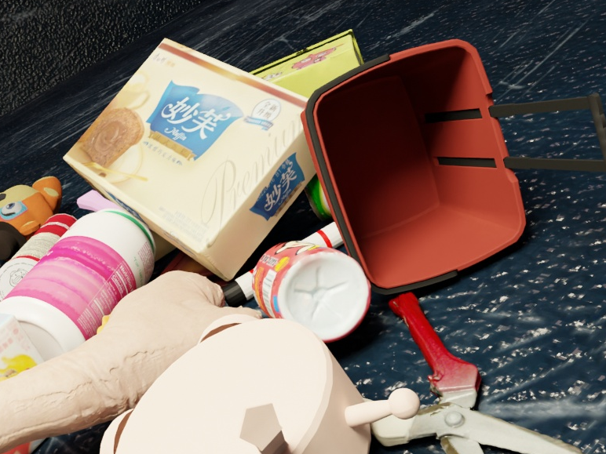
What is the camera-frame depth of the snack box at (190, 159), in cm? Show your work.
Edges: (124, 85), (288, 207)
Physical size across the line of sight ≈ 17.9 cm
Apparent size = √((288 - 124)² + (207 - 85)²) = 204 px
Focal length ≈ 720 px
Depth = focal length × physical size / apparent size = 720 × 17.9 / 204 = 63.2 cm
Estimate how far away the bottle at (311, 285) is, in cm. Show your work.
Edges: (257, 262), (366, 312)
Physical size across the line of sight ≈ 8.3 cm
Apparent size = √((366 - 257)² + (312 - 262)²) = 120 px
Depth = focal length × physical size / apparent size = 720 × 8.3 / 120 = 49.8 cm
